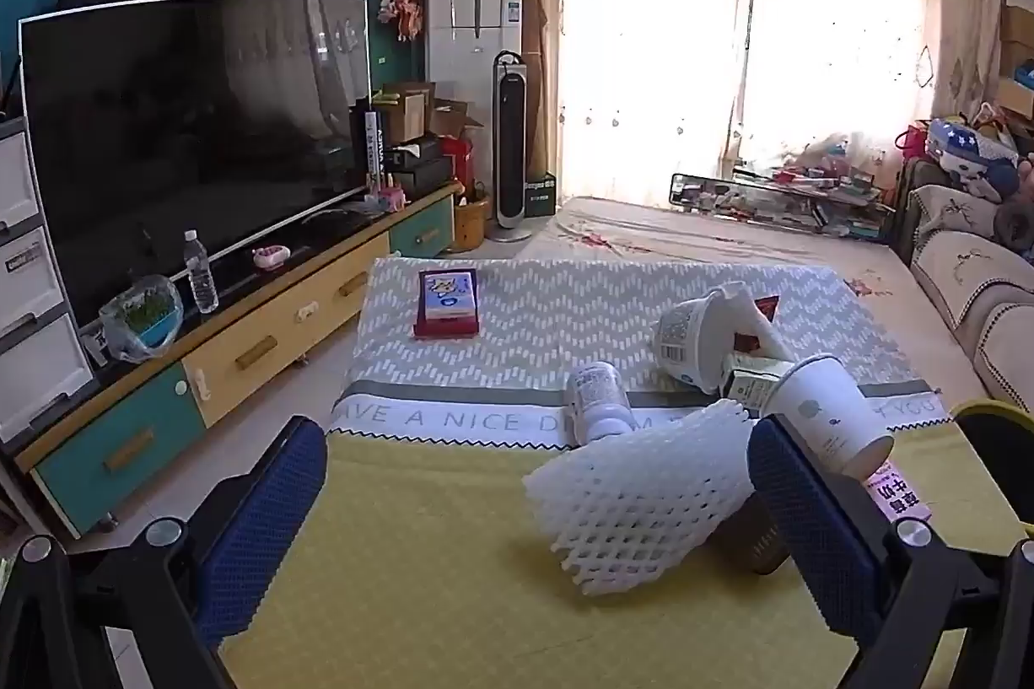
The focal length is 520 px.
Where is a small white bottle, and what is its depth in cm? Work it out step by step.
Pixel: (602, 411)
Opposite edges: (572, 407), (625, 394)
Size in pixels = √((625 − 572)² + (407 − 394)²) = 55 px
Physical size ≈ 4.6 cm
Depth = focal length × physical size / size in pixels = 520 × 4.6 / 55 = 43.5 cm
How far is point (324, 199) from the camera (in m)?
2.026
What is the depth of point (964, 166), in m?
1.859
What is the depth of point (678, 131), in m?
2.951
